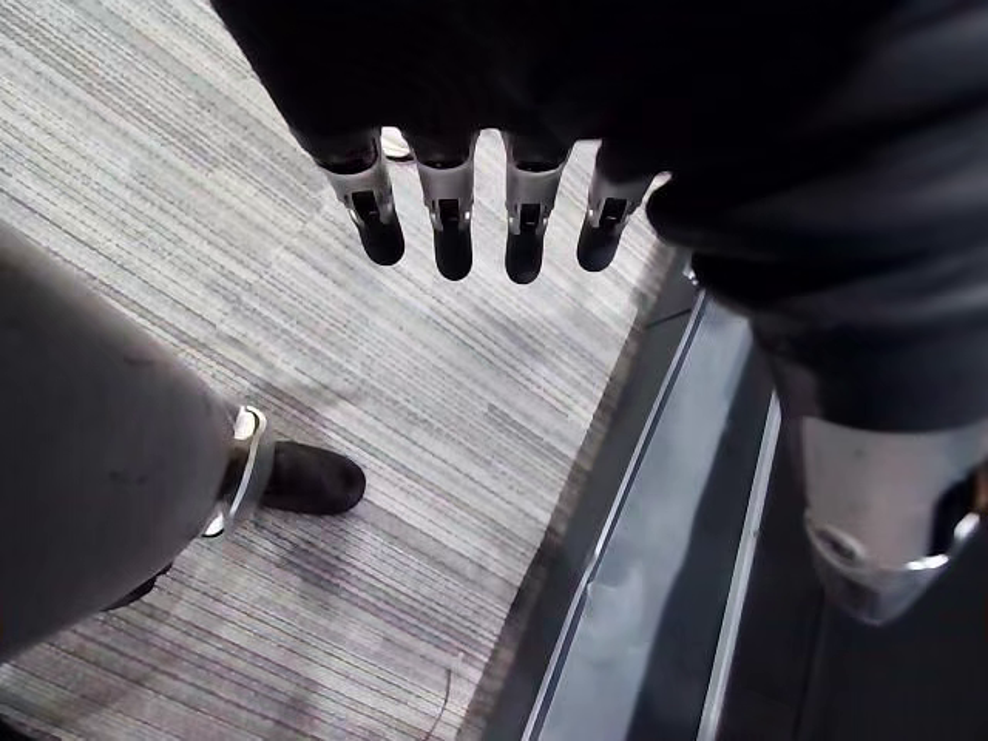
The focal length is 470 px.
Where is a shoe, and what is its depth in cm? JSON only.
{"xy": [314, 479], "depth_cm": 44.9}
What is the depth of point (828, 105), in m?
0.05
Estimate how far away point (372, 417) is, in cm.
53.9
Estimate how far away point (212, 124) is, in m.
0.53
